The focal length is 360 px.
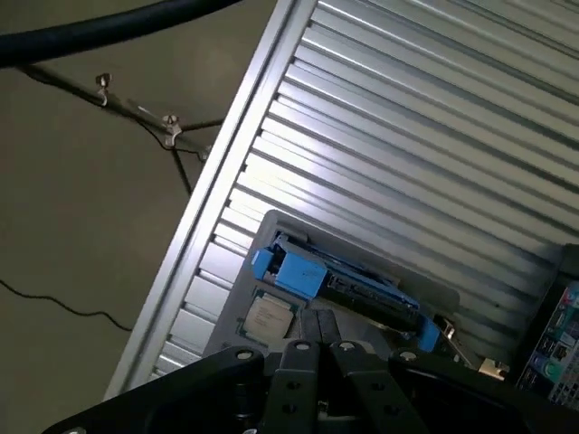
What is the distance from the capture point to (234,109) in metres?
0.37

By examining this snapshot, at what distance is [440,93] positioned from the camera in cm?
35.9

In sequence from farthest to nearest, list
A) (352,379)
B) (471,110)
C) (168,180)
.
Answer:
(168,180)
(471,110)
(352,379)

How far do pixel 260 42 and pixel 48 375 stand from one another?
4.823ft

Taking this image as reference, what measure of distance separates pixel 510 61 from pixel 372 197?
0.639ft

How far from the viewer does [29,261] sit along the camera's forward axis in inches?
50.76

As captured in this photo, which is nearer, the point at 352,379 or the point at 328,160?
the point at 352,379

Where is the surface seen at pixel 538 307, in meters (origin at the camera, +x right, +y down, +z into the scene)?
(0.248, 0.086, 0.350)

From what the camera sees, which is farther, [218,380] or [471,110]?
[471,110]

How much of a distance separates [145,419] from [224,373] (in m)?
0.02

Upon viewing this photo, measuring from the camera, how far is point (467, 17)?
35.5cm

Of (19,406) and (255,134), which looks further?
(19,406)

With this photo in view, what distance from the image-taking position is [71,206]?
127.0cm

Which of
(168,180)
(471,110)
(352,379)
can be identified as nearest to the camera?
(352,379)

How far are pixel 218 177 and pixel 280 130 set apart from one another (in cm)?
8.1

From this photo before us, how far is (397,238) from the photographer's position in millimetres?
369

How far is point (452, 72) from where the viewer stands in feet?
1.17

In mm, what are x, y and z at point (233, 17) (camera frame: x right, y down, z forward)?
(-191, -701, 1217)

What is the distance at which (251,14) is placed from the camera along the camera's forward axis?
121.2 cm

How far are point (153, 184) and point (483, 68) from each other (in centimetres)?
111.2

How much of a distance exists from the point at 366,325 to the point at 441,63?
278 millimetres

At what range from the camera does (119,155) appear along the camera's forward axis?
125.0 centimetres

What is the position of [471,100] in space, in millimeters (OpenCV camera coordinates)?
(185, -122, 359)
